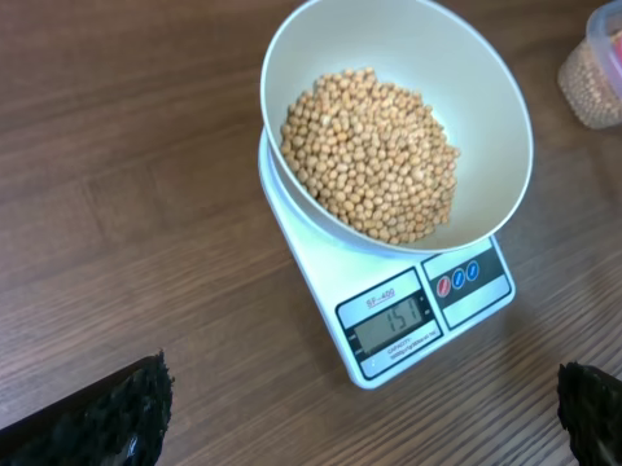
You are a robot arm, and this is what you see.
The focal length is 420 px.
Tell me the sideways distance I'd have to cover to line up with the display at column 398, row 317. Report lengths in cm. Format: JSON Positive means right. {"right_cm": 1.7}
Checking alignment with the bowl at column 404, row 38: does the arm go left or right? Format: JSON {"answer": "right"}
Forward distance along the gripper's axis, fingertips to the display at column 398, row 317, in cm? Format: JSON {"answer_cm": 16.9}
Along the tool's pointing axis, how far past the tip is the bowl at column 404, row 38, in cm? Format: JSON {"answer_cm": 24.2}
